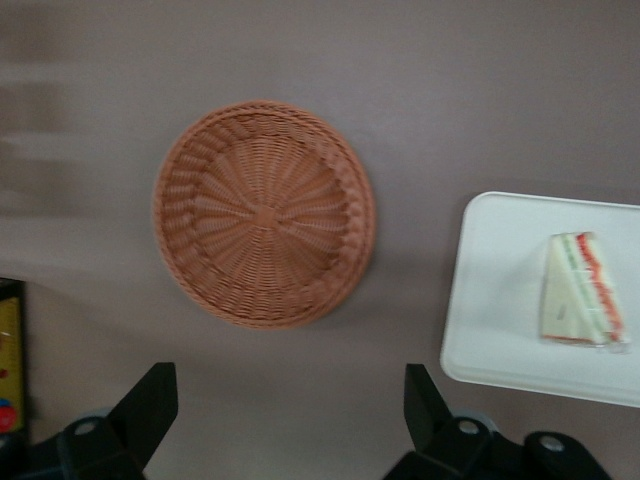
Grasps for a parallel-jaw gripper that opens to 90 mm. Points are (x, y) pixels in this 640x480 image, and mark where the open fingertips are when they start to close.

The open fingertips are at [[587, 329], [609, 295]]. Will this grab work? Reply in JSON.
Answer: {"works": false, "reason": "too_narrow"}

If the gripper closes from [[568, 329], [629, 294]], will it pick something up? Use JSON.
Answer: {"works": true}

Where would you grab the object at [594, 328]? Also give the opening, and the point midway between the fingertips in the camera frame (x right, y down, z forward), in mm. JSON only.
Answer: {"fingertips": [[572, 307], [620, 296]], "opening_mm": 57, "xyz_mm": [343, 71, 483]}

